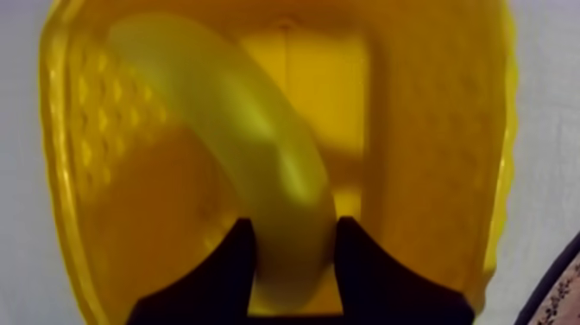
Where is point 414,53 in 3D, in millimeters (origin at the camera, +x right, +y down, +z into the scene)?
(62, -55, 151)

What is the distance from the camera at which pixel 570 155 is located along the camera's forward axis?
7.56 inches

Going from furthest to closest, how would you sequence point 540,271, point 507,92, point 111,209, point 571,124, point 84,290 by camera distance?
point 540,271, point 571,124, point 111,209, point 84,290, point 507,92

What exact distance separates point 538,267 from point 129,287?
0.991 feet

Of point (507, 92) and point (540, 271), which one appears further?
point (540, 271)

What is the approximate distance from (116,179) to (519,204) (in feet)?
0.890

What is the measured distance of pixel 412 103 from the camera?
0.166m

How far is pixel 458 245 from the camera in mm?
126

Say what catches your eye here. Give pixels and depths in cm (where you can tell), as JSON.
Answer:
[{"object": "yellow plastic basket", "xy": [432, 156], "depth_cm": 15.2}, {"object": "curved yellow toy banana", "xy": [250, 130]}]

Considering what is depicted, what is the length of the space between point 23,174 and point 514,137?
42.4cm

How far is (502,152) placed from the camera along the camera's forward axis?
9.6 cm

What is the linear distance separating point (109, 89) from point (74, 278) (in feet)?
0.328

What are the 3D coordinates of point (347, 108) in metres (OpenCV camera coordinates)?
(0.035, -0.035, 0.201)

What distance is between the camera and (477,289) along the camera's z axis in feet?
0.349

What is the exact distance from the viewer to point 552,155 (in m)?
0.195

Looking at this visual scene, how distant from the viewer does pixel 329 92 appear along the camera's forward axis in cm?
20.0

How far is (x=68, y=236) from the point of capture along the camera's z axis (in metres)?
0.136

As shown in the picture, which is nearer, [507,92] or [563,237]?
[507,92]
